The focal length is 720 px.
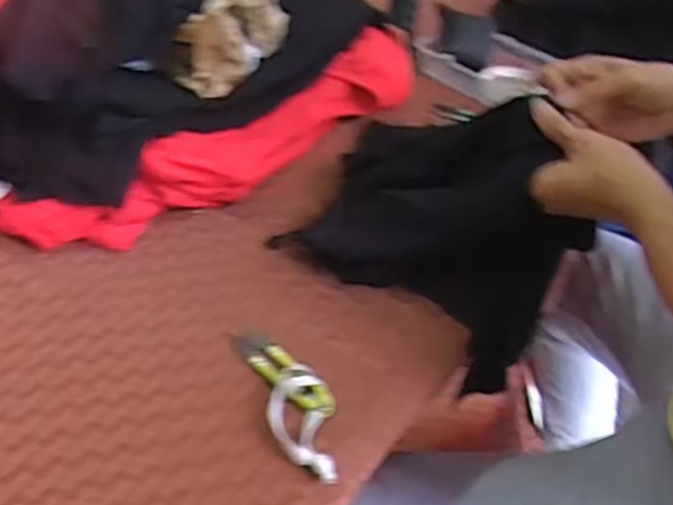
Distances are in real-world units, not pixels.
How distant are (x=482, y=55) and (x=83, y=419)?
694 mm

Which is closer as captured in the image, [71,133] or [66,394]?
[66,394]

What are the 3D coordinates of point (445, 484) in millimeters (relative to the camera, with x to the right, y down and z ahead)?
(96, 203, 629)

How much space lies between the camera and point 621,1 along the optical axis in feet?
4.016

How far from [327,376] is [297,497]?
0.096m

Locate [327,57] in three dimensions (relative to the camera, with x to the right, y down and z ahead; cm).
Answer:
(-1.0, -21.2, 78.2)

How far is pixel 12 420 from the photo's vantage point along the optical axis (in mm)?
460

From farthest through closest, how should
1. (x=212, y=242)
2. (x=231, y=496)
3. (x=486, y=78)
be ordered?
(x=486, y=78) > (x=212, y=242) > (x=231, y=496)

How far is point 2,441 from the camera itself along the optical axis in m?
0.448

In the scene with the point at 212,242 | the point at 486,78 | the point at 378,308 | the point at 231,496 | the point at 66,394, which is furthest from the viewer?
the point at 486,78

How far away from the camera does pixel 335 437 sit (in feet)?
1.498

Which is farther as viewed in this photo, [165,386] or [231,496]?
[165,386]

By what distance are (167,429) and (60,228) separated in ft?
0.665

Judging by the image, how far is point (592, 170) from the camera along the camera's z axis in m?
0.532

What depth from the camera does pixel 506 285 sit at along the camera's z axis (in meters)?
0.597

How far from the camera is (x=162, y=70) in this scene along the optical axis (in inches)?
26.01

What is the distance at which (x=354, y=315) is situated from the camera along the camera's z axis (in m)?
0.543

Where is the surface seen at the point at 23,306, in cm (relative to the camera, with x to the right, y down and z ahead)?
(-23.0, 3.9, 52.9)

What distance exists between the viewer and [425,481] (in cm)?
63.6

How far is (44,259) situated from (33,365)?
0.101 m

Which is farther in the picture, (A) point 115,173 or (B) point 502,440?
(B) point 502,440

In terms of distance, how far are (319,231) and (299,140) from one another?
176 mm

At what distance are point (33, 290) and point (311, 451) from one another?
250 millimetres
